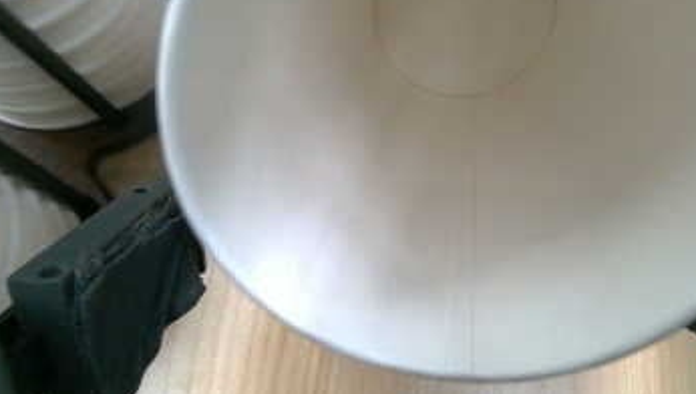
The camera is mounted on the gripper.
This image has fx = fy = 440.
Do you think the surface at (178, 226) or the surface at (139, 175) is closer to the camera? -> Of the surface at (178, 226) and the surface at (139, 175), nearest the camera position is the surface at (178, 226).
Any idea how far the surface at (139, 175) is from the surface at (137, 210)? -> Between the surface at (139, 175) and the surface at (137, 210), the distance is 12.7 centimetres.
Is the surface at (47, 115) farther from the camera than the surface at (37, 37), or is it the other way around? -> Of the two, the surface at (47, 115) and the surface at (37, 37), the farther is the surface at (47, 115).
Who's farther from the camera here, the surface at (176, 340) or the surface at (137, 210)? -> Of the surface at (176, 340) and the surface at (137, 210), the one with the larger depth is the surface at (176, 340).
